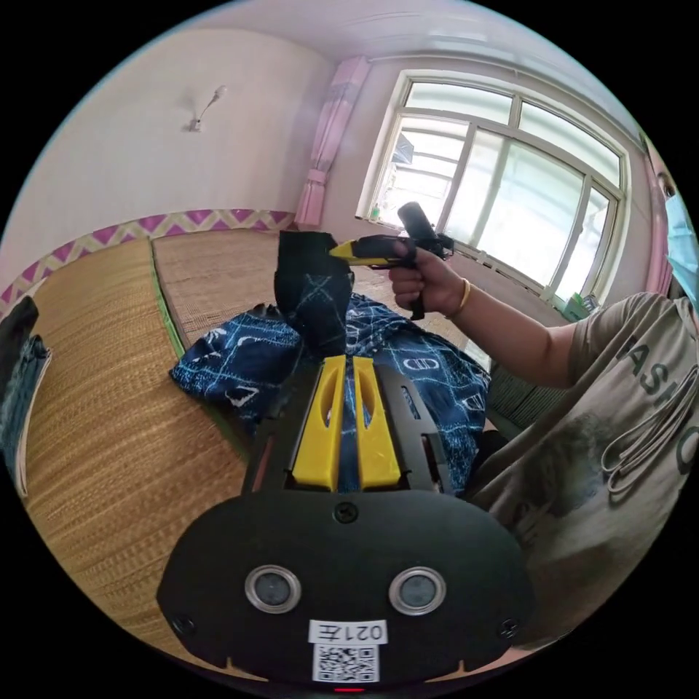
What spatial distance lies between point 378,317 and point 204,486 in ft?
2.027

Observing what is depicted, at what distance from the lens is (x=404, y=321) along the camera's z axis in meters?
0.660

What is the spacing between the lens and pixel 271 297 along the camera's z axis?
2.160ft

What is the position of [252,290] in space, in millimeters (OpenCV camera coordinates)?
(-363, -238, 670)

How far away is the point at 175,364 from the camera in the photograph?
0.333 metres

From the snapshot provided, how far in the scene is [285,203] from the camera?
2050 millimetres

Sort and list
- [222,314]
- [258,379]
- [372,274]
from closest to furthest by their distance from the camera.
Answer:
[258,379] → [222,314] → [372,274]

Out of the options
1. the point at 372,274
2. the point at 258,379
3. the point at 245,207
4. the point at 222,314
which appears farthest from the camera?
the point at 245,207

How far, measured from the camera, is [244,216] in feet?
5.903

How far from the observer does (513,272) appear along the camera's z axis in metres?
1.417

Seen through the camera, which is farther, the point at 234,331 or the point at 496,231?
the point at 496,231

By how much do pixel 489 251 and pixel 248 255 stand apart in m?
1.999

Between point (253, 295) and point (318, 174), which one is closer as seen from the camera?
point (253, 295)

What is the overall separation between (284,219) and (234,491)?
2.829 m

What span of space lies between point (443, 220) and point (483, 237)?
41.3 centimetres

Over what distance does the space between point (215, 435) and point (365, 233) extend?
2.229m

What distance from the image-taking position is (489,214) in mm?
1366

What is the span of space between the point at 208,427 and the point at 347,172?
2.621m

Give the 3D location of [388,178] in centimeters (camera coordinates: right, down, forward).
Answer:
(38.9, -193.4, 170.1)

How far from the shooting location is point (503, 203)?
124.2 centimetres

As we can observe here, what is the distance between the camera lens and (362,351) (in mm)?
509

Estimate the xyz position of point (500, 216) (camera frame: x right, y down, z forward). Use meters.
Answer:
(1.359, -1.285, 1.319)
